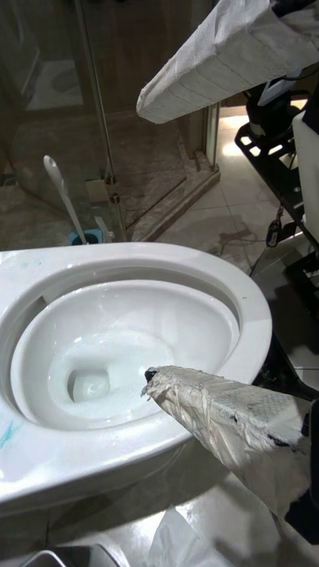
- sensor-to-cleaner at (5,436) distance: 0.425 meters.
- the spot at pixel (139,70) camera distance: 1.500 meters.
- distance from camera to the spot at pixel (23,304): 0.567 meters.
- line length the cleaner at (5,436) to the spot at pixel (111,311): 0.286 meters.
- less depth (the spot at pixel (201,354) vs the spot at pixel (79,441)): The spot at pixel (79,441).
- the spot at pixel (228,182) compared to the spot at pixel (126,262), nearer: The spot at pixel (126,262).
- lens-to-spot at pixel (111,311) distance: 0.653 meters.
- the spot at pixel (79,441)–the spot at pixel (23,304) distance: 0.259 meters.
